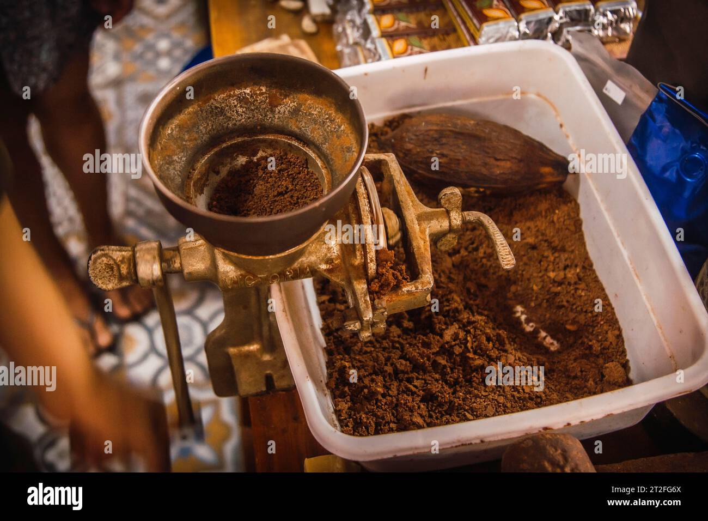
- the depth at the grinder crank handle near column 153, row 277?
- 59.1 centimeters
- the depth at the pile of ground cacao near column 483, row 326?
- 69.8 centimeters
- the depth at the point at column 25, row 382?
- 87.7 centimeters
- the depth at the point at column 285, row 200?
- 57.1 centimeters
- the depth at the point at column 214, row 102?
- 58.0 centimeters
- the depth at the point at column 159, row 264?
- 58.9 centimeters
